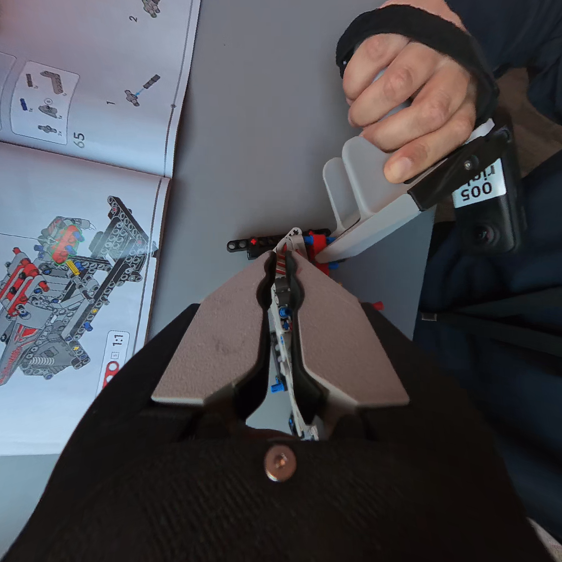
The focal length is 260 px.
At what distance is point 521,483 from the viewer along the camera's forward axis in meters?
0.208

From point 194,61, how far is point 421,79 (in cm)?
17.8

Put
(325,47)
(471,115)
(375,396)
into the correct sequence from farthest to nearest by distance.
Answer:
1. (325,47)
2. (471,115)
3. (375,396)

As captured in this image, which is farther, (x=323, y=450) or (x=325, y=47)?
(x=325, y=47)

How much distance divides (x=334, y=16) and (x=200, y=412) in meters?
0.356

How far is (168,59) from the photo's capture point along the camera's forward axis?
0.210 metres

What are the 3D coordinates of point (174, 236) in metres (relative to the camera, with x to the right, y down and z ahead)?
(-0.082, -0.034, 0.204)

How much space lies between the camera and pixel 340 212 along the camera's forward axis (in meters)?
0.185

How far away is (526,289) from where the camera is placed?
253mm

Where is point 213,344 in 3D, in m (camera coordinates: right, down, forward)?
(-0.020, 0.019, 0.080)

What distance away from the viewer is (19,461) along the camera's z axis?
0.171 meters

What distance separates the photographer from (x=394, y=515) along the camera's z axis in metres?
0.044

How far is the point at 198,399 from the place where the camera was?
2.56 inches

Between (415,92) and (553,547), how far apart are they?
2.173 meters

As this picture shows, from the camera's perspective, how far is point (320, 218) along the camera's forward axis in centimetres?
23.9

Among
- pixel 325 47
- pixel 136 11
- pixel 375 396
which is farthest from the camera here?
pixel 325 47

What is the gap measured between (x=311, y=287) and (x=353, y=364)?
0.037 meters

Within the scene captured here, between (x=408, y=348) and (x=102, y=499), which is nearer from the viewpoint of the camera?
(x=102, y=499)

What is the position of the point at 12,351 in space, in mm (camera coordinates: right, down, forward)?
(-170, 45, 170)

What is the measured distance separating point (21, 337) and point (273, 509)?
8.20 inches

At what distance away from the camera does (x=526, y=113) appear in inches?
55.87

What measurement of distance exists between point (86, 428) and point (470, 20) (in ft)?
1.264

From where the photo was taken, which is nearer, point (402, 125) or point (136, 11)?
point (402, 125)
